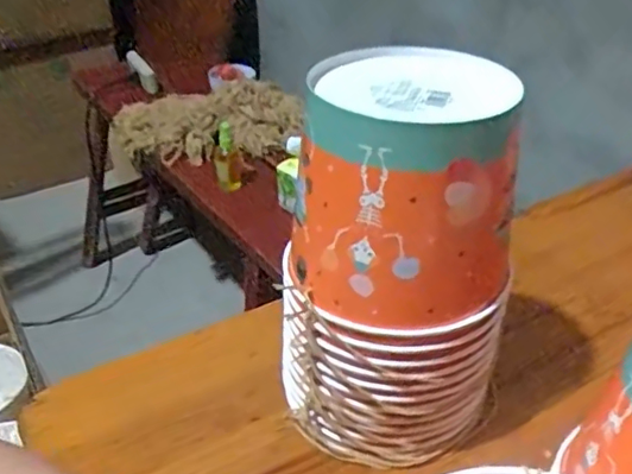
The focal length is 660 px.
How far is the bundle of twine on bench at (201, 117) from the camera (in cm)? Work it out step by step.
Endpoints: (112, 131), (302, 115)
Physical size ≈ 38.5 cm
Apparent size = √((302 − 112)² + (131 − 115)²) = 191 px
Depth = focal length × physical size / apparent size = 660 × 38.5 / 191 = 133.0 cm
